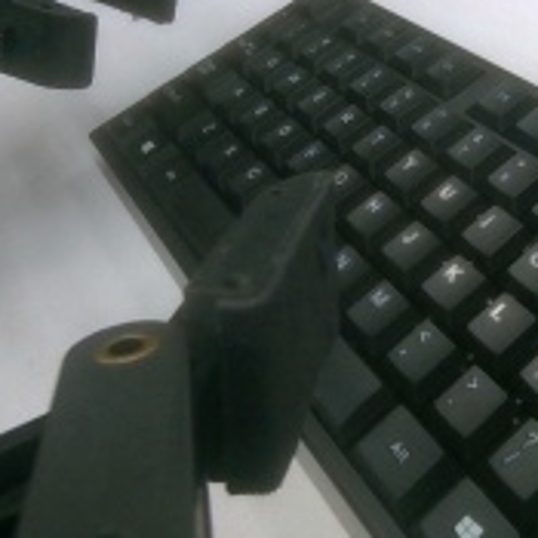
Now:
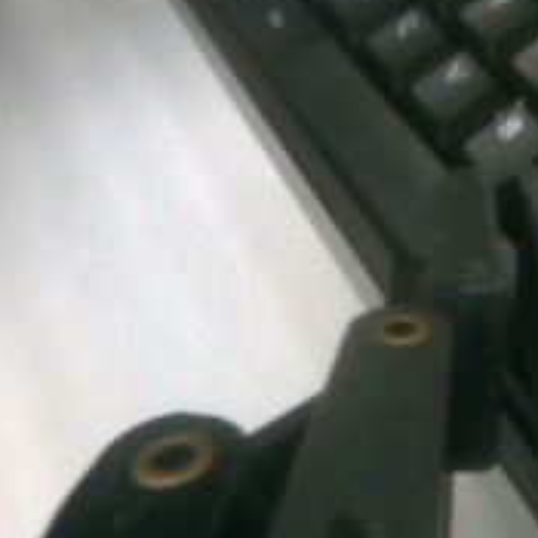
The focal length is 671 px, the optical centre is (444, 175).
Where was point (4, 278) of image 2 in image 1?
out of view
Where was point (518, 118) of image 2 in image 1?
hidden
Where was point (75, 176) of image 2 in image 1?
[26, 295]
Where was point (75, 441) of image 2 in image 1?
hidden
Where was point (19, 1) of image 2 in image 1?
out of view
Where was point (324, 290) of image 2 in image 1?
hidden
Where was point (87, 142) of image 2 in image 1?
[36, 272]
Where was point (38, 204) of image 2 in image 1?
out of view
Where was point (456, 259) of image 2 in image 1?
on the gripper
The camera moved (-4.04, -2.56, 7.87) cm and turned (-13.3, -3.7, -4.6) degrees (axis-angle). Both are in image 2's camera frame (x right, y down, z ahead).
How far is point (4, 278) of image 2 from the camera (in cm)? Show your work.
Same point in image 1: out of view, so can't triangulate
Estimated depth ≈ 16.1 cm
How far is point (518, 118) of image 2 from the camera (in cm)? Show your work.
Same point in image 1: hidden, so can't triangulate
Estimated depth ≈ 12.9 cm
